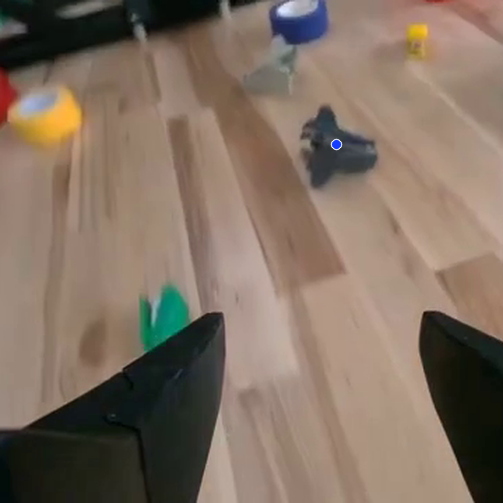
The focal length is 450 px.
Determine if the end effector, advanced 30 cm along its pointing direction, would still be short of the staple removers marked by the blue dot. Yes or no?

no

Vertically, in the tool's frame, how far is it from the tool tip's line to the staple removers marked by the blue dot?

up: 1.4 cm

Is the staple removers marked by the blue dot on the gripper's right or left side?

right

